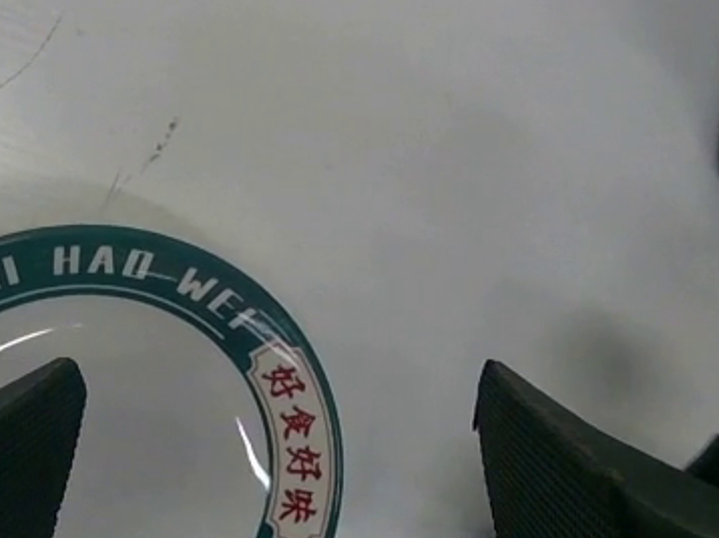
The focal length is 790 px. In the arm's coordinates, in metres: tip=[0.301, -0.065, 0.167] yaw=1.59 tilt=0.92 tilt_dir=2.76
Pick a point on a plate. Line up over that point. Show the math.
Plate: pixel (197, 518)
Spot straight below the gripper: (98, 305)
Gap right in the picture: about 0.039 m
Gap up in the picture: about -0.087 m
Picture right, in the arm's axes = (cos(yaw), sin(yaw)) = (cos(1.59), sin(1.59)) = (-0.019, 1.000)
Picture up, in the arm's axes = (-sin(yaw), cos(yaw)) = (-1.000, -0.019)
Move = gap right * picture right + gap up * picture up = 0.039 * (-0.019, 1.000) + (-0.087) * (-1.000, -0.019) = (0.086, 0.041) m
Goal = tip + move = (0.301, -0.065) + (0.086, 0.041) = (0.387, -0.024) m
Length of the move = sqrt(0.086^2 + 0.041^2) = 0.095 m
Already lined up (within 0.02 m)? 0.095 >= 0.02, so no
